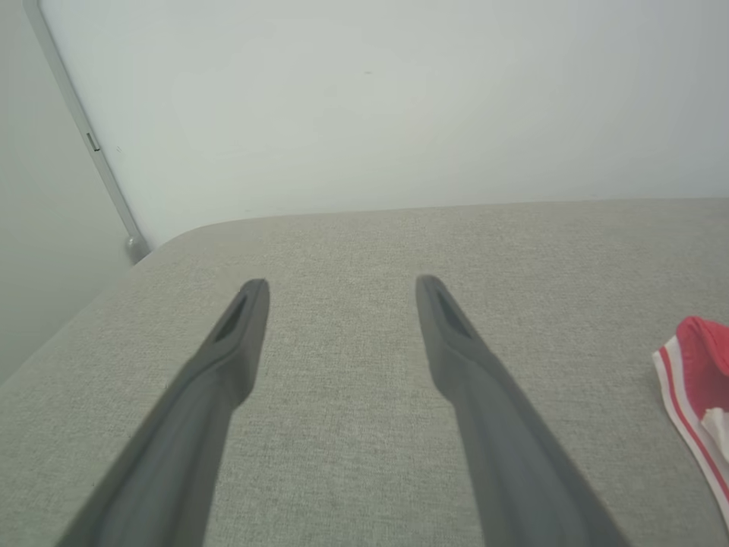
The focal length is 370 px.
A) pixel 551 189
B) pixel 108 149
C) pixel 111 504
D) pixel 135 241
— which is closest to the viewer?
pixel 111 504

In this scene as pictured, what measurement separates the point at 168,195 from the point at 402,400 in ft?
2.422

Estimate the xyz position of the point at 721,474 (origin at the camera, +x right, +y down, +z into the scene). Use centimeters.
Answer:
(17.8, 10.1, 17.9)

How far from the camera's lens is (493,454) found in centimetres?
6.3

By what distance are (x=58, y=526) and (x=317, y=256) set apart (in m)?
0.284

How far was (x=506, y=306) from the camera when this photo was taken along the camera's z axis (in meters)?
0.293

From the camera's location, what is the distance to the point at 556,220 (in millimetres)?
408

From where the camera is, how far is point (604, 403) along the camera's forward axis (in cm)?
21.7

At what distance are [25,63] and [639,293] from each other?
92.0 centimetres

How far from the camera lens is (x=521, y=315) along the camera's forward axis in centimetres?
28.2

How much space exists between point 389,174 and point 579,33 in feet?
1.140

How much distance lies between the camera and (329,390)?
247mm

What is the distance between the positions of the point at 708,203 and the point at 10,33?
3.385 feet

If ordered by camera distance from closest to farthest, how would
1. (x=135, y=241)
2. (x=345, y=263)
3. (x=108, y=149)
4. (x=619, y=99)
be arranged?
1. (x=345, y=263)
2. (x=619, y=99)
3. (x=108, y=149)
4. (x=135, y=241)

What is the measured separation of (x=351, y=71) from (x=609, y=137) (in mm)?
424

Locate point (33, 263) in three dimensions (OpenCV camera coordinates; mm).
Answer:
(-570, -17, 617)

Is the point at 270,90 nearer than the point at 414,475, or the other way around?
the point at 414,475

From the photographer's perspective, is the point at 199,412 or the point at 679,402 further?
the point at 679,402

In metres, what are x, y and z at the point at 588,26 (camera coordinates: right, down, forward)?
(0.319, -0.352, 0.503)

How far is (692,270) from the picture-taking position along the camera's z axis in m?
0.304

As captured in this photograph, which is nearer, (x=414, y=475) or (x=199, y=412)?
(x=199, y=412)

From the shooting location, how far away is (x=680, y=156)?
573 mm

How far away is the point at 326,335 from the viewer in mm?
291
